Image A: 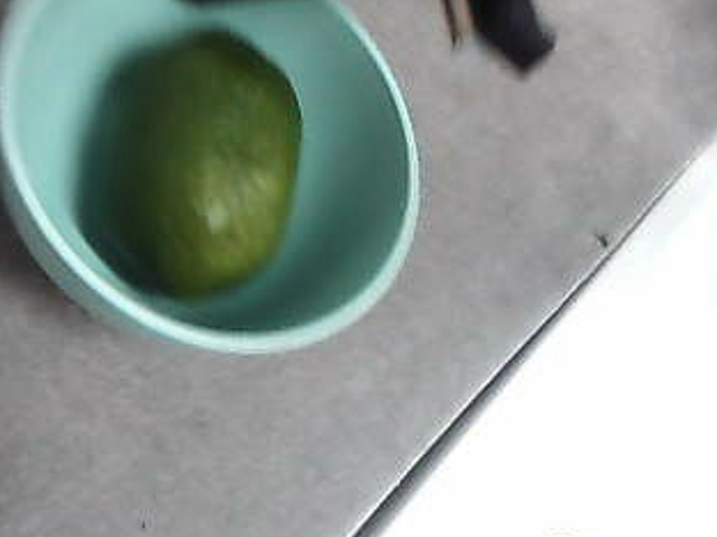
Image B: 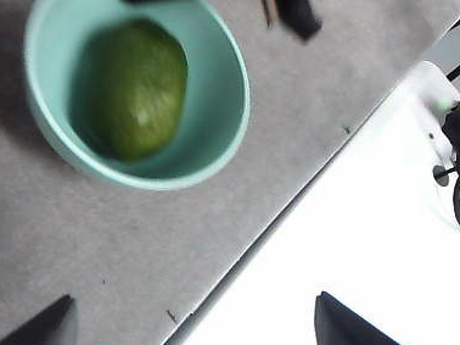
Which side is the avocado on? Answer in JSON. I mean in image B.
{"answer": "left"}
